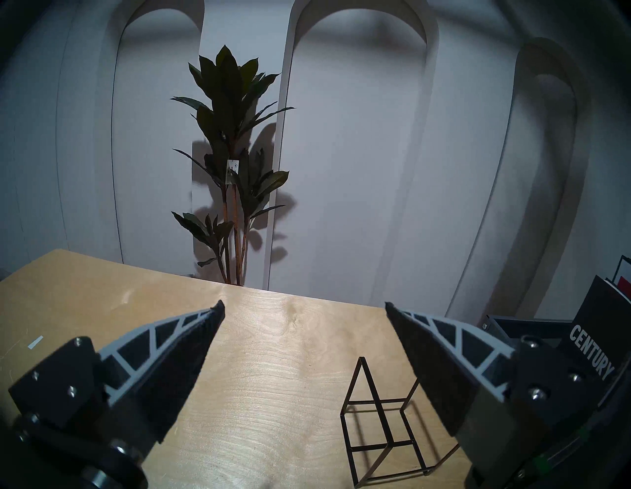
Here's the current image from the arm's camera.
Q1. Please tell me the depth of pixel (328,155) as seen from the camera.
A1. about 1.494 m

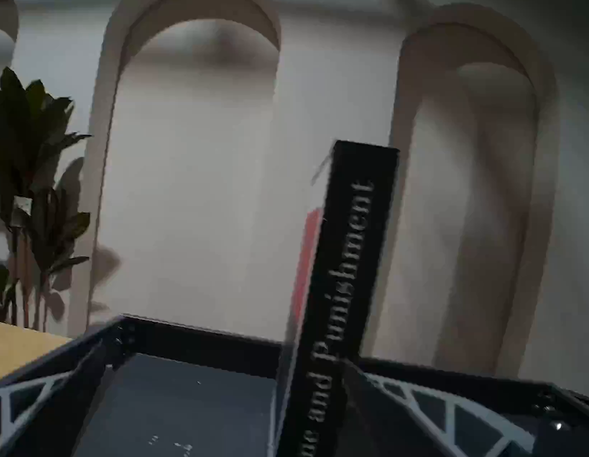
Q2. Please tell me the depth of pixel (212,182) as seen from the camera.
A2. about 1.662 m

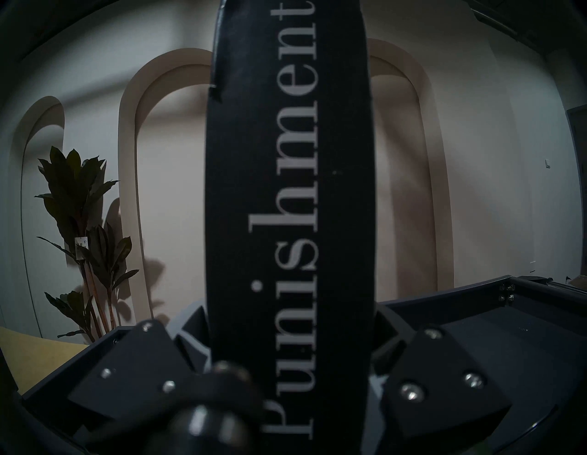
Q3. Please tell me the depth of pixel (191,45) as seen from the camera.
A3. about 1.249 m

